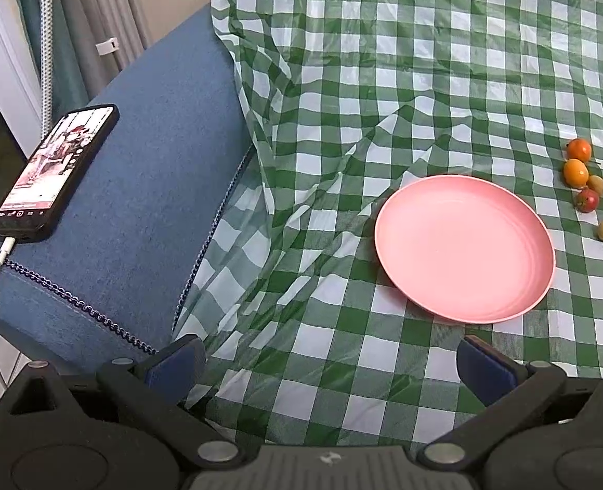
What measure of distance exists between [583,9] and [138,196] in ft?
2.408

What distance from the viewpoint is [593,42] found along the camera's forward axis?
1.495 ft

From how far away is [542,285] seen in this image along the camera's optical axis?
1.066ft

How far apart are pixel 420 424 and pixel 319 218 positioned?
248 mm

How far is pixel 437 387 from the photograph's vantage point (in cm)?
30.4

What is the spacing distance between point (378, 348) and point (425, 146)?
0.298 m

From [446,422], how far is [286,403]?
13.7 centimetres

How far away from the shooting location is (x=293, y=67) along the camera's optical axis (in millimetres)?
539

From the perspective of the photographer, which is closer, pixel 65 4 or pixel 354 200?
pixel 354 200

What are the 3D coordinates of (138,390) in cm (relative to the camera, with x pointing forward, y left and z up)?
(8.0, 3.8, -3.4)

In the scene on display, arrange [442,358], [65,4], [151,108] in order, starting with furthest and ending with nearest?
[65,4], [151,108], [442,358]

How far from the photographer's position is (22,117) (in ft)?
2.602

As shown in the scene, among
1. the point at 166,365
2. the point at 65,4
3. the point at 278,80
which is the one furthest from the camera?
the point at 65,4

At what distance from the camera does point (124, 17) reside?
0.783 meters

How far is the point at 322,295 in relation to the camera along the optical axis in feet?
1.223

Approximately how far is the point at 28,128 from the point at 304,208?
2.952 feet

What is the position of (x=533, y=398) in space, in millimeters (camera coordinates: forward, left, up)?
(71, -52, -35)

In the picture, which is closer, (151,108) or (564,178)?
(151,108)

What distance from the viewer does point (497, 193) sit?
0.410 metres

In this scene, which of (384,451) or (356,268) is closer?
(384,451)

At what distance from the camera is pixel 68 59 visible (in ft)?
2.115

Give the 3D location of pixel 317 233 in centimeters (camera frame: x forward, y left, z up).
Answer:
(42.5, -1.8, 1.2)

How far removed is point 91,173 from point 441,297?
0.338 metres
